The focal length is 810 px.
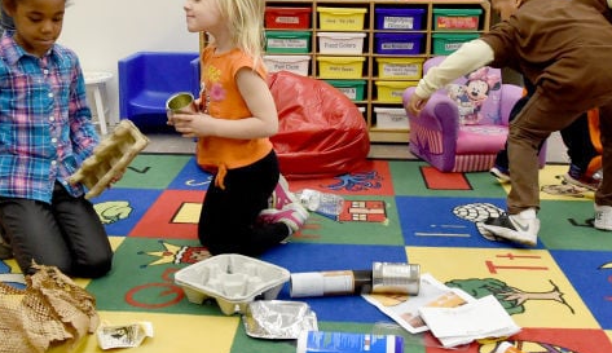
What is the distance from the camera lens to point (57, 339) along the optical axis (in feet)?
7.15

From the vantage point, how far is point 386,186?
3.87 m

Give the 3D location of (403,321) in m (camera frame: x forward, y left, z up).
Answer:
(2.40, -0.29, -0.43)

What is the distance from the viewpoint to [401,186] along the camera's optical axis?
12.7 ft

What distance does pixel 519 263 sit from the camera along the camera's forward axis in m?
2.89

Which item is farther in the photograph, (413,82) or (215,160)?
(413,82)

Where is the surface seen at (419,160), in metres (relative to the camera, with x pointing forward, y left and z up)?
(4.40, -0.62, 0.08)

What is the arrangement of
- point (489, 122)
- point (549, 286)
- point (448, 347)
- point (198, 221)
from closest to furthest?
1. point (448, 347)
2. point (549, 286)
3. point (198, 221)
4. point (489, 122)

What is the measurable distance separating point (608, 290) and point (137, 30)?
3541mm

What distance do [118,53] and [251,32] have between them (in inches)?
107

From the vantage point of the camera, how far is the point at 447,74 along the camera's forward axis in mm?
3021

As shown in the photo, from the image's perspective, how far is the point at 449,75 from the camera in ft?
9.92

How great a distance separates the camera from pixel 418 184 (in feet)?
12.9

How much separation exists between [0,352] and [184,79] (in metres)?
3.08

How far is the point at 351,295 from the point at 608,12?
1.54 metres

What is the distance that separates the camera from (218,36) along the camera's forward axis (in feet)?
9.22

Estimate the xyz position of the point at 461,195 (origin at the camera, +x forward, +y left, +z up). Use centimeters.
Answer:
(372, -71, -9)

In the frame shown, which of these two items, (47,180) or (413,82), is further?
(413,82)

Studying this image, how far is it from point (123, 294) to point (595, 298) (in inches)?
59.9

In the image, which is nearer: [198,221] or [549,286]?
[549,286]

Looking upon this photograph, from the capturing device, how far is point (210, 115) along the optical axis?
9.31ft

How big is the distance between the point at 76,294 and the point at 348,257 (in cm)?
101

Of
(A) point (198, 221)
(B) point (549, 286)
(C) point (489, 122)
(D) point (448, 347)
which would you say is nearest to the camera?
(D) point (448, 347)
